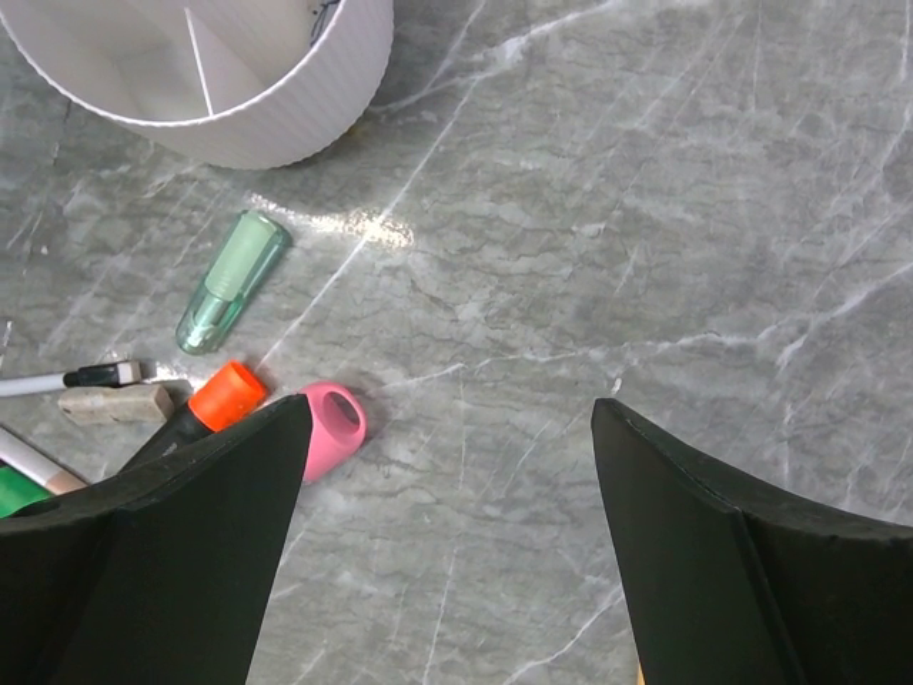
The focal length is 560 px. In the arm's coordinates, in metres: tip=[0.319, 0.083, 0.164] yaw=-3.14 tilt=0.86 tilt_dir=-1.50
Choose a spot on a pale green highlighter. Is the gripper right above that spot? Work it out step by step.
Pale green highlighter: pixel (258, 241)
Spot straight below the gripper: (482, 368)
Offset right in the image ≈ -0.117 m
Offset up in the image ≈ 0.067 m
Image right, in the arm's axes = (cos(yaw), sin(yaw)) = (cos(-3.14), sin(-3.14)) = (-1.000, -0.002)
Image up, in the arm's axes = (-sin(yaw), cos(yaw)) = (0.002, -1.000)
Move = offset right · image right + offset up · image up = -0.117 · (-1.000, -0.002) + 0.067 · (0.002, -1.000) = (0.117, -0.067) m
New position = tip + move = (0.319, 0.083) + (0.117, -0.067) = (0.436, 0.016) m
Length of the move = √(0.117² + (-0.067)²) = 0.135 m
Lined up (within 0.02 m)? 0.135 ≥ 0.02, so no
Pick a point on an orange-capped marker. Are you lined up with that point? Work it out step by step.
Orange-capped marker: pixel (233, 393)
Spot straight below the gripper: (482, 368)
Offset right in the image ≈ -0.131 m
Offset up in the image ≈ -0.013 m
Image right, in the arm's axes = (cos(yaw), sin(yaw)) = (cos(-3.14), sin(-3.14)) = (-1.000, -0.002)
Image up, in the arm's axes = (-sin(yaw), cos(yaw)) = (0.002, -1.000)
Move = offset right · image right + offset up · image up = -0.131 · (-1.000, -0.002) + (-0.013) · (0.002, -1.000) = (0.131, 0.013) m
New position = tip + move = (0.319, 0.083) + (0.131, 0.013) = (0.450, 0.096) m
Length of the move = √(0.131² + 0.013²) = 0.132 m
Lined up (within 0.02 m)? 0.132 ≥ 0.02, so no
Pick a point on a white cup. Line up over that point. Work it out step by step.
White cup: pixel (223, 82)
Spot straight below the gripper: (482, 368)
Offset right in the image ≈ -0.104 m
Offset up in the image ≈ 0.123 m
Image right, in the arm's axes = (cos(yaw), sin(yaw)) = (cos(-3.14), sin(-3.14)) = (-1.000, -0.002)
Image up, in the arm's axes = (-sin(yaw), cos(yaw)) = (0.002, -1.000)
Move = offset right · image right + offset up · image up = -0.104 · (-1.000, -0.002) + 0.123 · (0.002, -1.000) = (0.104, -0.123) m
New position = tip + move = (0.319, 0.083) + (0.104, -0.123) = (0.423, -0.040) m
Length of the move = √(0.104² + (-0.123)²) = 0.161 m
Already lined up (within 0.02 m)? 0.161 ≥ 0.02, so no
